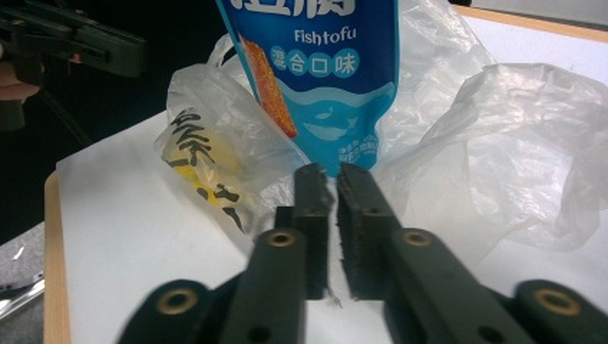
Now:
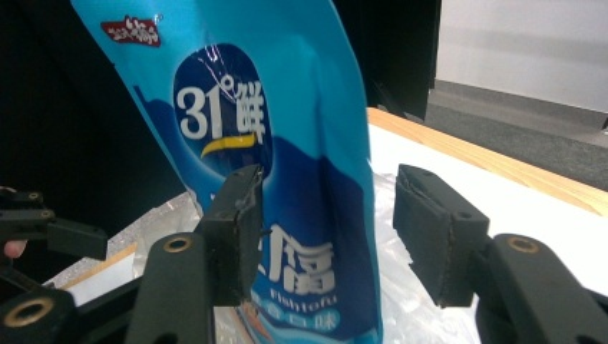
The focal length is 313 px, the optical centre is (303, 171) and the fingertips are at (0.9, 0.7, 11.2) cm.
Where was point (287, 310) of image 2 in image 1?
[310, 51]
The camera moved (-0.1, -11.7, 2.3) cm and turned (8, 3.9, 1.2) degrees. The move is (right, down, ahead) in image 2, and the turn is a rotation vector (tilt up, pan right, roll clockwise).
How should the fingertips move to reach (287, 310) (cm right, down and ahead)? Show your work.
Same point in image 1: (310, 51)
Lens distortion: small
Corrected for the turn = (310, 51) rotated by (-8, -3.9, -1.2) degrees = (287, 99)
Parallax in y = 99 − 310 = -211 px
Pixels from centre = 99 − 171 = -72 px
Depth = (focal length × move down − pixels from centre × move ahead) ÷ parallax = (313 × (-11.7) − (-72) × 2.3) ÷ (-211) = (-3662.1 − (-165.6)) ÷ (-211) = -3496.5 ÷ (-211) = 16.6 cm
Right of the camera = (x − centre x) × depth ÷ focal length = (287 − 303) × 16.6 ÷ 313 = -0.8 cm
Down from the camera = (y − centre y) × depth ÷ focal length = (310 − 171) × 16.6 ÷ 313 = 7.4 cm
From the fingertips = (right, down, depth) − fingertips = (-0.8, 7.4, 16.6) − (0.9, 0.7, 11.2) = (-1.7, 6.7, 5.4) cm
If I closed now, would that point be between the fingertips? no
